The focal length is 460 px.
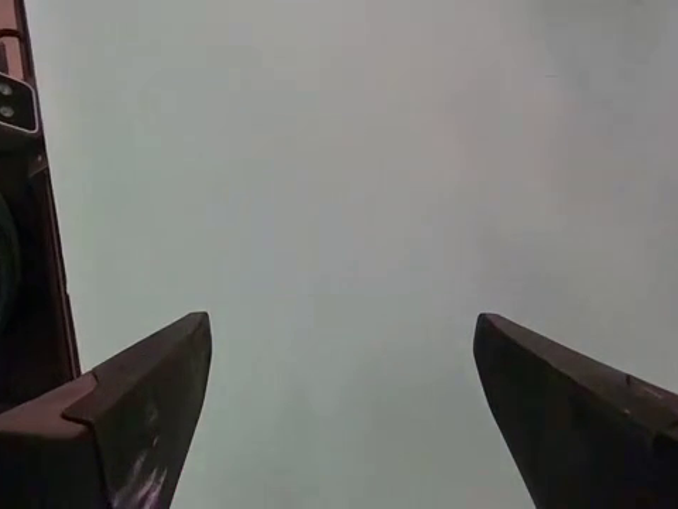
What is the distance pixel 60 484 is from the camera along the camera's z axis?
49 mm

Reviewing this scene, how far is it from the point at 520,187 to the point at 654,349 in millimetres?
81

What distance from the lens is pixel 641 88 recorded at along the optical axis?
0.641ft

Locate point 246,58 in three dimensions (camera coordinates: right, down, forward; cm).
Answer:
(-5.6, -11.8, 27.2)

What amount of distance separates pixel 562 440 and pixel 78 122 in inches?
14.15

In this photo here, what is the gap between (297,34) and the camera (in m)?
0.261

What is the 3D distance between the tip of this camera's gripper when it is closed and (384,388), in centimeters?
11.9

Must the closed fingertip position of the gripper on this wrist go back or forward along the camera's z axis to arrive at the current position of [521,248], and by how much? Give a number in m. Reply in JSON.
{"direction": "forward", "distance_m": 0.095}

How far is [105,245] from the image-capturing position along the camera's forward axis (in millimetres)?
299

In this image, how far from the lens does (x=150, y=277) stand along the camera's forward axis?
0.281 meters

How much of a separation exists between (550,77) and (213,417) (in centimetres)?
24.0

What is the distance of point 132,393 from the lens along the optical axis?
0.065 meters

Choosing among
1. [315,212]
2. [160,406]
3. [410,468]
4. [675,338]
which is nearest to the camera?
[160,406]

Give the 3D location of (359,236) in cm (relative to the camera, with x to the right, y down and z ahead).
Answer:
(1.0, -0.9, 23.3)

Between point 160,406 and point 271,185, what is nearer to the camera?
point 160,406

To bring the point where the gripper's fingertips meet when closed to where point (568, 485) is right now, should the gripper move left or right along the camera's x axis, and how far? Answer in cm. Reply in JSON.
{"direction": "right", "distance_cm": 3.6}

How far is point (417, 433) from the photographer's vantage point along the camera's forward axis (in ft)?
0.690

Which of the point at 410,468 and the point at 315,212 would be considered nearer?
the point at 410,468

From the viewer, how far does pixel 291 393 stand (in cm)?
23.6

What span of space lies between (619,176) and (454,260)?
73mm

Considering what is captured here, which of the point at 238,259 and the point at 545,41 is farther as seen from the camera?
the point at 238,259

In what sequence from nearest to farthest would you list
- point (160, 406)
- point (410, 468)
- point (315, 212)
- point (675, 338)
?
1. point (160, 406)
2. point (675, 338)
3. point (410, 468)
4. point (315, 212)

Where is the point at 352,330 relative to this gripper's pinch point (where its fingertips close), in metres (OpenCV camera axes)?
(0.004, 0.018, 0.118)

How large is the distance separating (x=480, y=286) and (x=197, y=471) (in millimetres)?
185

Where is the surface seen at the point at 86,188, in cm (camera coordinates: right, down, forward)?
(-18.0, -4.7, 31.2)

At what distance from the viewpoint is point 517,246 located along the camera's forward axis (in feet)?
0.673

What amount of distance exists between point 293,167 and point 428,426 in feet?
0.485
